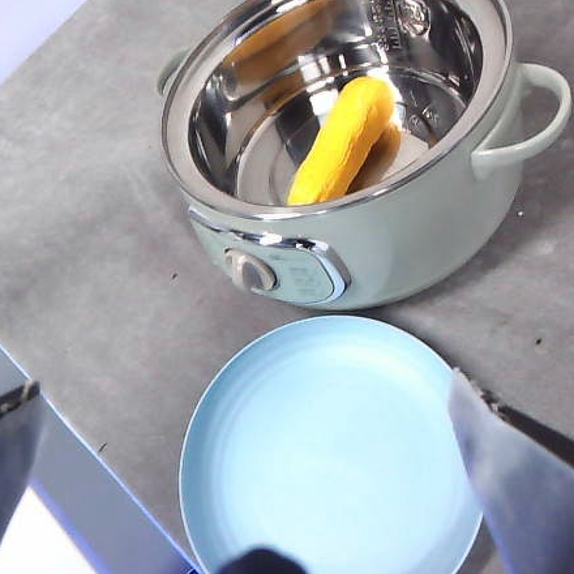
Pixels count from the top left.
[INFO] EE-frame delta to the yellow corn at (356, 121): right: 7.5 cm, up: 2.8 cm and forward: 31.8 cm
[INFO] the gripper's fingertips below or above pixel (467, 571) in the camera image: above
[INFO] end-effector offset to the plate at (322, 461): right: 4.7 cm, down: 18.0 cm and forward: 20.8 cm
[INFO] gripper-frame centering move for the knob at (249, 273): left: 0.1 cm and down: 6.2 cm
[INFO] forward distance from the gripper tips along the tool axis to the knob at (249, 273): 25.2 cm
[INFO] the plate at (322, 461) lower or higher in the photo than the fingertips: lower
